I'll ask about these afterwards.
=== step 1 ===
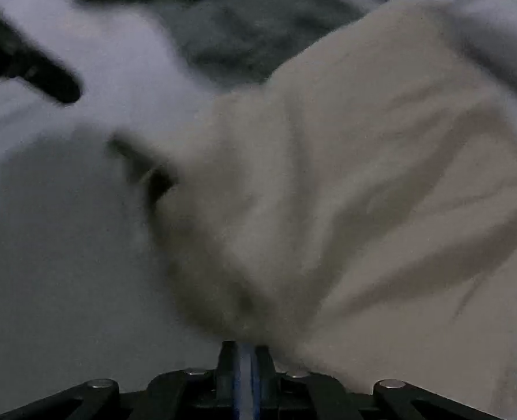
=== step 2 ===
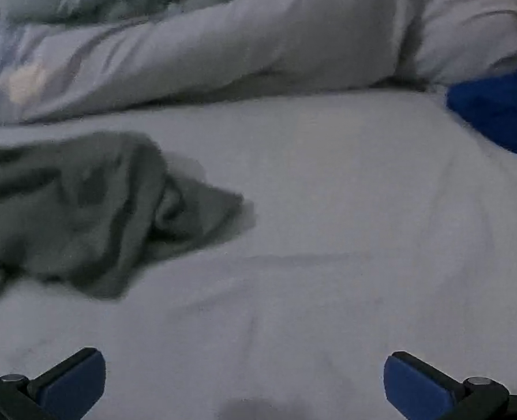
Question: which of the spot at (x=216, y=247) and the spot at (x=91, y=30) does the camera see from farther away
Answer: The spot at (x=91, y=30)

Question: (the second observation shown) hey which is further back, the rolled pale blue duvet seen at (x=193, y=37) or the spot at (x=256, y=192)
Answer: The rolled pale blue duvet seen at (x=193, y=37)

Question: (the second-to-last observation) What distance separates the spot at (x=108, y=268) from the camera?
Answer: About 21.3 centimetres

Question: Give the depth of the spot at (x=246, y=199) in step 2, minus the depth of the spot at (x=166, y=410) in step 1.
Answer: 29.2 centimetres

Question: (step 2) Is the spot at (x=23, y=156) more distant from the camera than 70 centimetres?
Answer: No

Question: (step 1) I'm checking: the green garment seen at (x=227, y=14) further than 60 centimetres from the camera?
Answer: No

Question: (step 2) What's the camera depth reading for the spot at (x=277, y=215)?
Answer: About 34.1 centimetres

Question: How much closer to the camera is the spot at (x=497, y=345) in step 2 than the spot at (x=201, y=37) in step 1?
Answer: 16.2 centimetres

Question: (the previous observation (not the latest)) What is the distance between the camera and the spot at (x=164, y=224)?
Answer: About 22.7 centimetres

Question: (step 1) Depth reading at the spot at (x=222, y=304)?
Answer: About 20.7 centimetres

